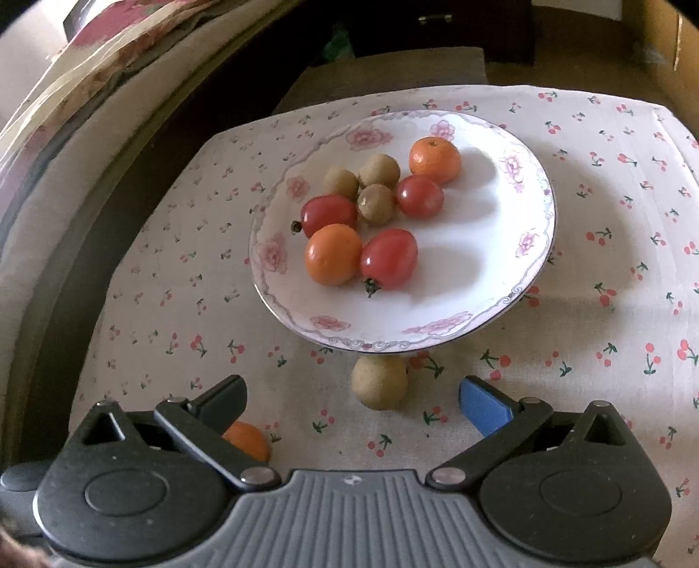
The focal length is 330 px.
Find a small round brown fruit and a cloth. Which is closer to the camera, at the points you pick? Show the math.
Small round brown fruit: pixel (375, 202), depth ≈ 18.7 cm
Cloth: pixel (603, 326), depth ≈ 13.7 cm
Comparison: 13.7 < 18.7
Closer to the camera: cloth
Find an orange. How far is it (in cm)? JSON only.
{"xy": [435, 158], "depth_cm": 18.4}
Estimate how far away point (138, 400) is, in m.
0.217
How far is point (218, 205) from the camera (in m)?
0.292
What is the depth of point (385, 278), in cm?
16.6
